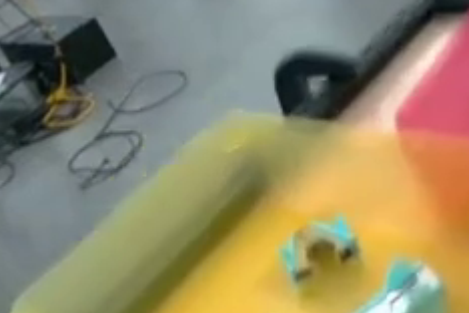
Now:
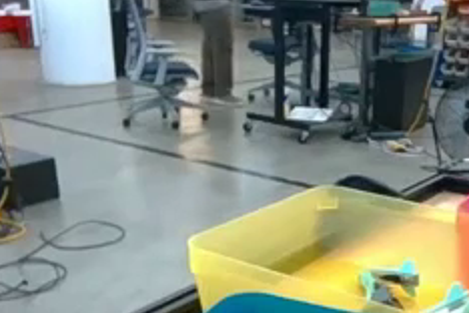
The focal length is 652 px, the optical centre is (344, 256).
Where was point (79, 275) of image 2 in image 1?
[154, 138]
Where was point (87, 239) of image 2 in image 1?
[152, 96]
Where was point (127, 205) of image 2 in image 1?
[180, 46]
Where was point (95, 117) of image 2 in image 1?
out of view
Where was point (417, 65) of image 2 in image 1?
out of view
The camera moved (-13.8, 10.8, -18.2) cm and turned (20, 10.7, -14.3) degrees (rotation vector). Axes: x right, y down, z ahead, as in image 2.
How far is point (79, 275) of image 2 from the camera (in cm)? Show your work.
Match in image 1: (154, 138)
Lens distortion: small
Corrected for the turn = (154, 138) rotated by (-20, -10.7, 14.3) degrees = (26, 304)
Shift in x = 26 - 79 = -53 px
Pixels from centre = 26 - 344 = -318 px
Depth = (focal length · move right - pixels from centre · move ahead) / shift = (652 · (-13.8) - (-318) · (-18.2)) / (-53) = (-8997.6 - 5787.6) / (-53) = -14785.2 / (-53) = 279.0 cm
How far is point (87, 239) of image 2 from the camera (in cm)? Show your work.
Match in image 1: (152, 96)
Lens distortion: small
Corrected for the turn = (152, 96) rotated by (-20, -10.7, 14.3) degrees = (40, 263)
Shift in x = 40 - 87 = -47 px
Pixels from centre = 40 - 344 = -304 px
Depth = (focal length · move right - pixels from centre · move ahead) / shift = (652 · (-13.8) - (-304) · (-18.2)) / (-47) = (-8997.6 - 5532.8) / (-47) = -14530.4 / (-47) = 309.2 cm
